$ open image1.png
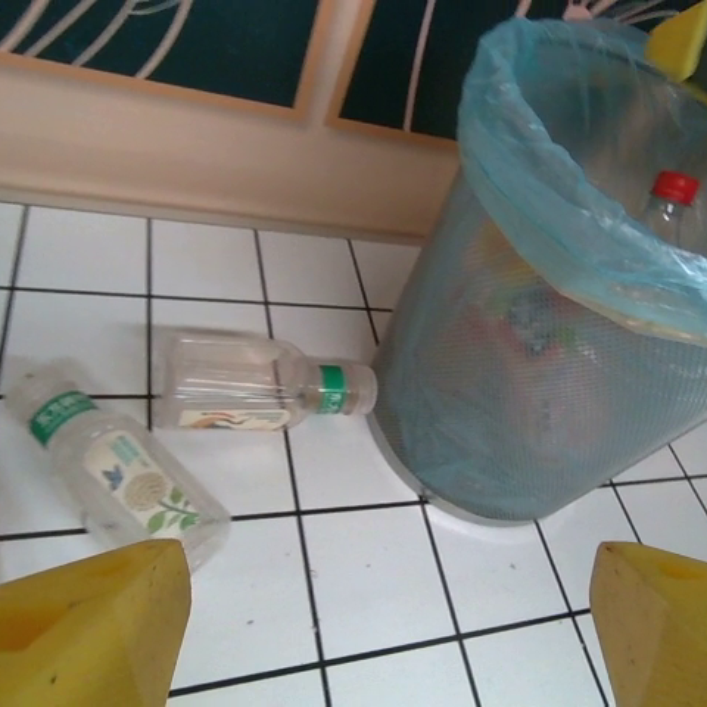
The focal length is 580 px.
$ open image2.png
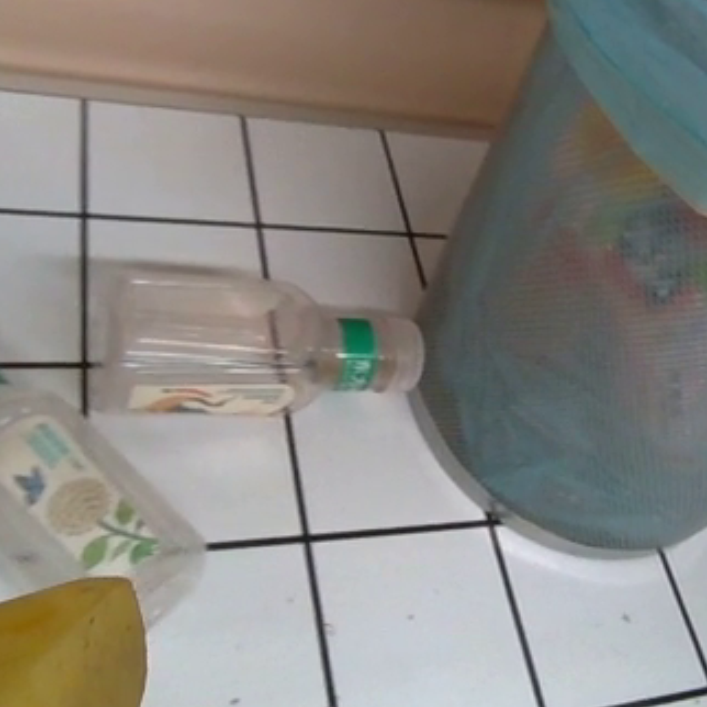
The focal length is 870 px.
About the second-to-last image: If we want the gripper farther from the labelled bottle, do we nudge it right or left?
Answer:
right
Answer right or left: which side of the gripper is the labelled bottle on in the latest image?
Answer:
left
